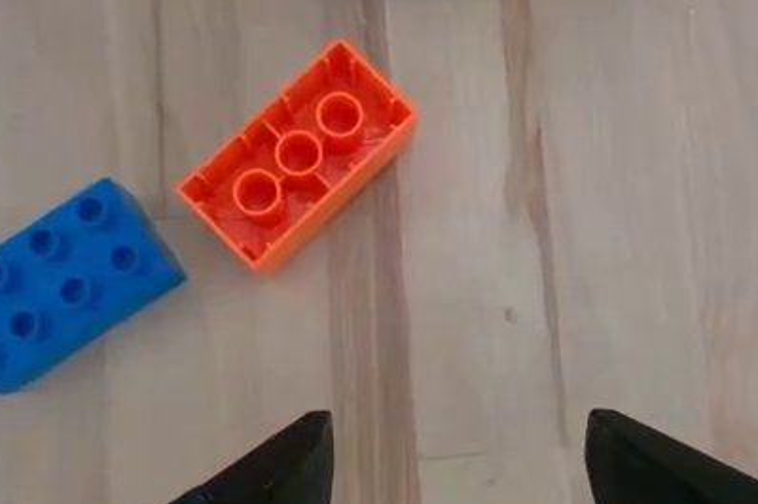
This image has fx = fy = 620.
Tapping the blue block near (78, 271) on its left edge sends it which way, toward the centre or away from the centre of the image?
=> Toward the centre.
Sweeping a sheet leftward across the whole view, which ends up covered last: the orange block near (275, 182) or the blue block near (78, 271)?
=> The blue block.
